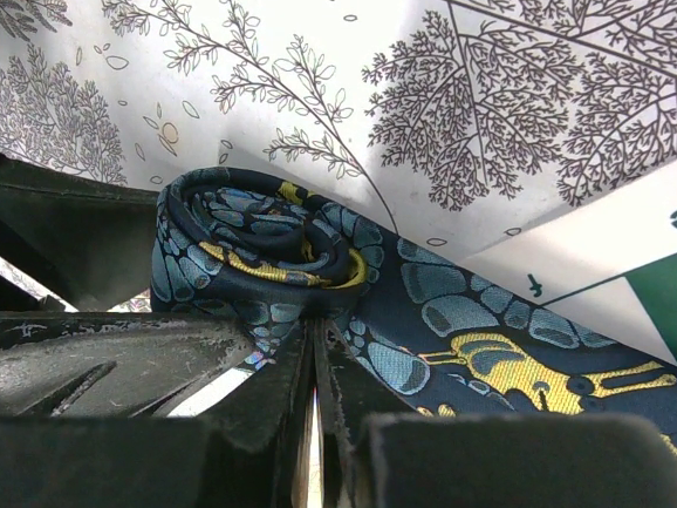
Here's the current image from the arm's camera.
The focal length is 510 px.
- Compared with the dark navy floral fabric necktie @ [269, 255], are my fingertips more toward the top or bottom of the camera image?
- The fingertips are nearer the bottom of the camera image than the dark navy floral fabric necktie @ [269, 255].
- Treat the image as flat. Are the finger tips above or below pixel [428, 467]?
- In the image, the finger tips are above pixel [428, 467].
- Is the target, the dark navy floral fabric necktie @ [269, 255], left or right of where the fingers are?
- In the photo, the dark navy floral fabric necktie @ [269, 255] is found to the left of the gripper.
